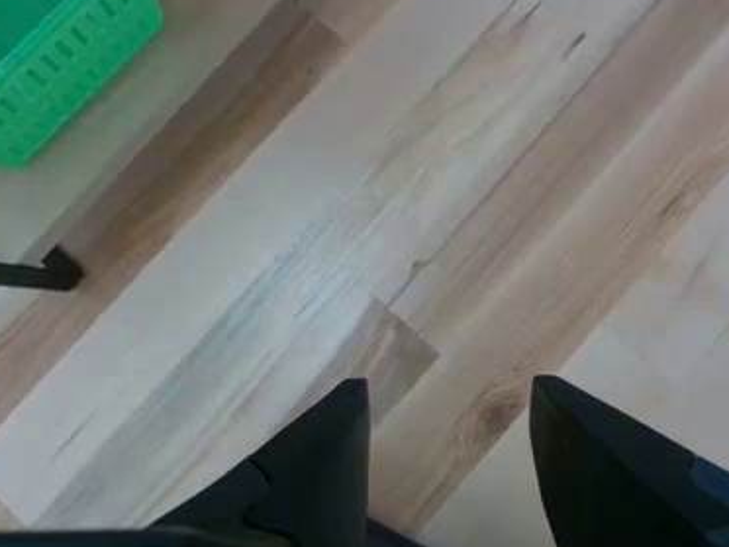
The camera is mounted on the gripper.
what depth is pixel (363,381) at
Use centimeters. Pixel (363,381) sits about 10.6 cm away.
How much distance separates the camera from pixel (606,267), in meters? Close to 0.287 m.
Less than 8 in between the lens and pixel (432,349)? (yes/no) No.
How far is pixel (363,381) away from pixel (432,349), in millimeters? ~185 mm
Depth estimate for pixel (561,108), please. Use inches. It's roughly 11.9 in from the lens.
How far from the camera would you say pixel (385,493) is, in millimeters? I'd estimate 279 mm.
